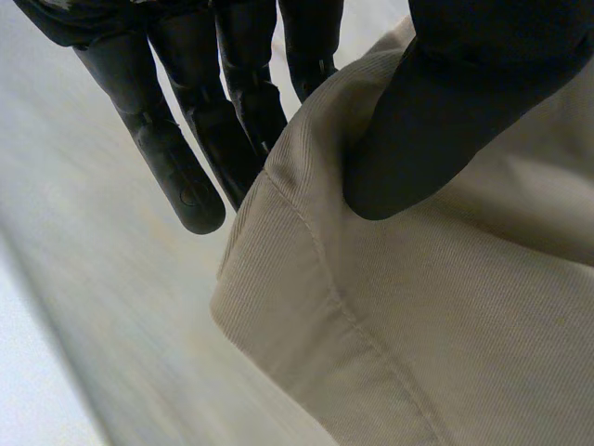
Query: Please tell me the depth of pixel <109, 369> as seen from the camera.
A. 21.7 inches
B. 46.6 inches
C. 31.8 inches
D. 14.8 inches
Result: A
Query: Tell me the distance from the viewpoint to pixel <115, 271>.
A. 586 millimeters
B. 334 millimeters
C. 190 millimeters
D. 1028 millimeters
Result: A
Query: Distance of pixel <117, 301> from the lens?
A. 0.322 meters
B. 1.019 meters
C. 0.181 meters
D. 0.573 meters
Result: D
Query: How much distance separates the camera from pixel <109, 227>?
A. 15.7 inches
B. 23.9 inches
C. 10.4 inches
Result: B
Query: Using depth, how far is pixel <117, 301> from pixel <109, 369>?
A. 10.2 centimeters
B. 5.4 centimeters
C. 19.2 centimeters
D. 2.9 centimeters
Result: A
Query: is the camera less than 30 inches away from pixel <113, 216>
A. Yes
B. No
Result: A
